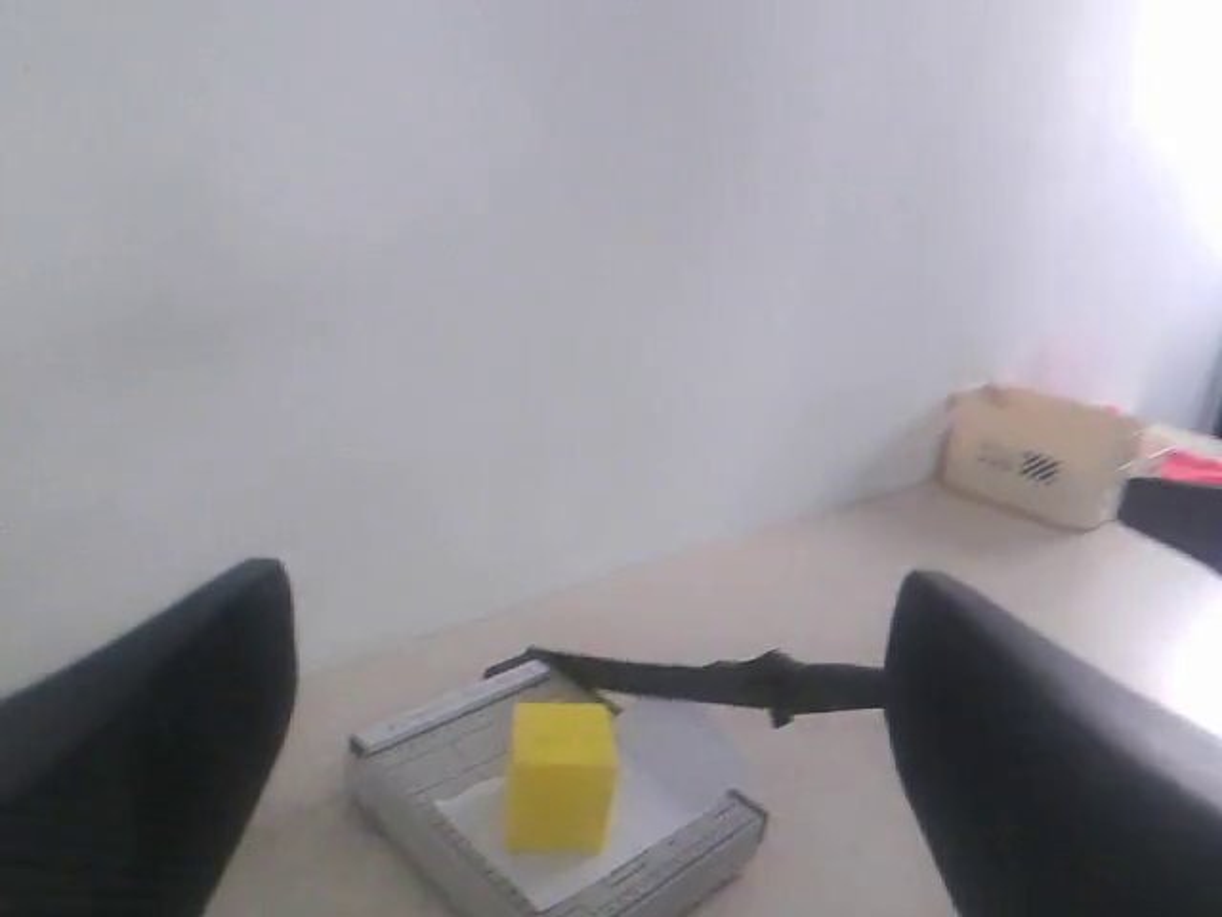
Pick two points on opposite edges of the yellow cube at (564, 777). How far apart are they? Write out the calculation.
Actual size ≈ 6.4 cm
Edges: (507, 776), (616, 779)
Apparent size = √((616 - 507)² + (779 - 776)²) = 109 px
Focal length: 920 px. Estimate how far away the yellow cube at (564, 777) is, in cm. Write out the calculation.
Distance from the camera = focal length · actual size / apparent size = 920 · 6.4 / 109 = 54.0 cm
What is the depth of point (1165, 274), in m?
1.82
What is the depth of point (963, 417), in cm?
135.9
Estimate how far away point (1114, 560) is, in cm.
118.6
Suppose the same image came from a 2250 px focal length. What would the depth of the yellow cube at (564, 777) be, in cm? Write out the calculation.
Distance from the camera = focal length · actual size / apparent size = 2250 · 6.4 / 109 = 132.1 cm
